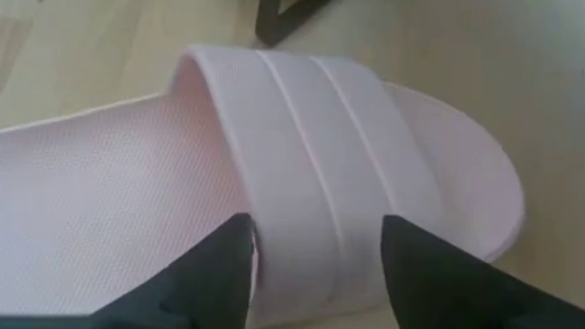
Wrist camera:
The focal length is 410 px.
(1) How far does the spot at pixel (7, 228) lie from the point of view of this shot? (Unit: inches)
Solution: 4.8 in
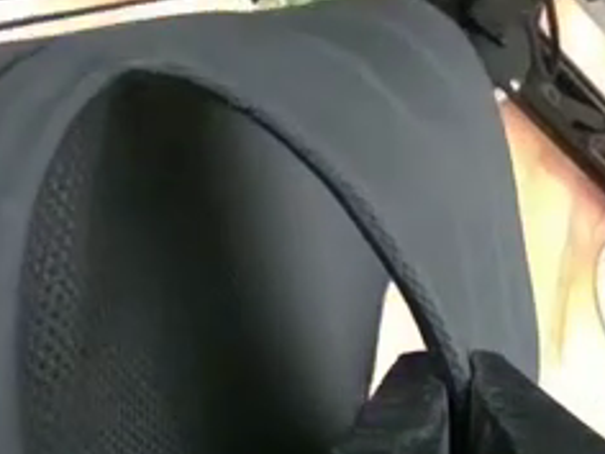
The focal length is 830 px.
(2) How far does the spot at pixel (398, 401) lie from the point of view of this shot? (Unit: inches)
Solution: 3.3 in
